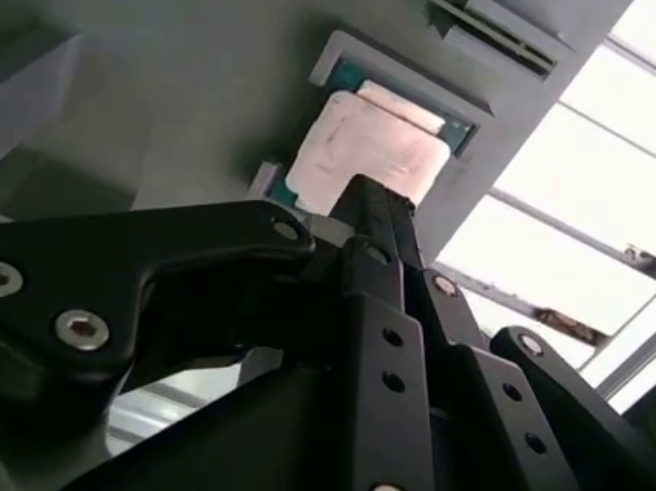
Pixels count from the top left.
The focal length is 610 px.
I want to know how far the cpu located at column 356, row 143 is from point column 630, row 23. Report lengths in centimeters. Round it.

roughly 9cm

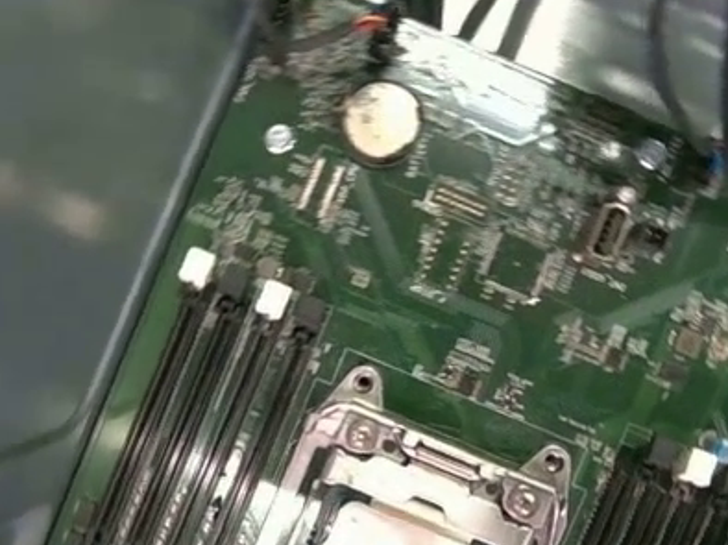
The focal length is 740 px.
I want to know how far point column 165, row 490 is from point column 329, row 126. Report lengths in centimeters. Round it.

roughly 11cm

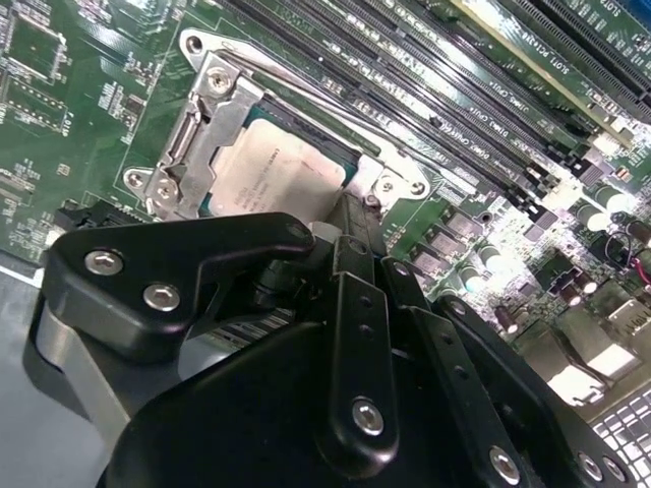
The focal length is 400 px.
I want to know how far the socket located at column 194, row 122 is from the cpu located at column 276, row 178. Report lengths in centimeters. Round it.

roughly 3cm

